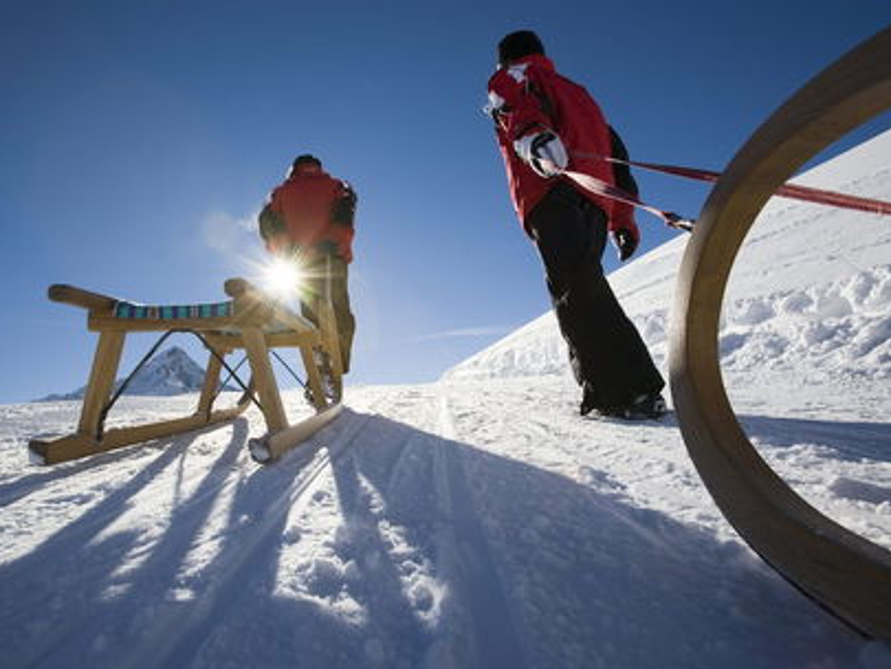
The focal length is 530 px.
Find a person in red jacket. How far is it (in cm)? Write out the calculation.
Location: (575, 221)
Edges: (518, 31), (628, 414)
Size in pixels = √((628 − 518)² + (414 − 31)²) = 398 px
Real size ≈ 167.6 cm
Distance from the camera = focal length × real size ÷ size in pixels = 530 × 167.6 ÷ 398 = 223.2 cm
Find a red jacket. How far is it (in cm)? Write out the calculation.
Location: (559, 115)
Edges: (509, 67), (612, 229)
Size in pixels = √((612 − 509)² + (229 − 67)²) = 192 px
Real size ≈ 81.2 cm
Distance from the camera = focal length × real size ÷ size in pixels = 530 × 81.2 ÷ 192 = 224.1 cm
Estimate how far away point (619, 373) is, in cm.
214.7
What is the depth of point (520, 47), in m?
2.42
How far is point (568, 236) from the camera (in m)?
2.23
